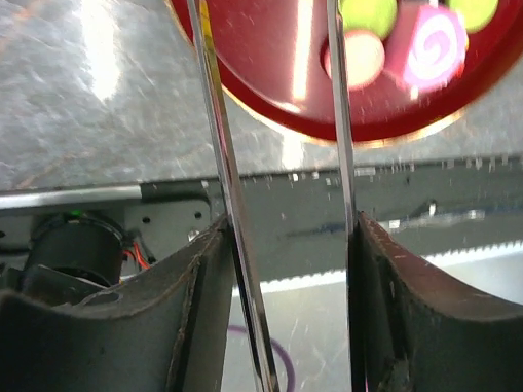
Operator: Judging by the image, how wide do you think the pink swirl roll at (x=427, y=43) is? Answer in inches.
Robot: 2.2 in
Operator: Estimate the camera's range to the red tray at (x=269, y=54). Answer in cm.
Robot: 28.9 cm
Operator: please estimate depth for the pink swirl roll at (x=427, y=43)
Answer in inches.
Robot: 11.0 in
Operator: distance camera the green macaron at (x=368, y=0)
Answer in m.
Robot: 0.281 m
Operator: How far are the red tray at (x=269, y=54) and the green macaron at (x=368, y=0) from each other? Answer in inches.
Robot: 3.1 in
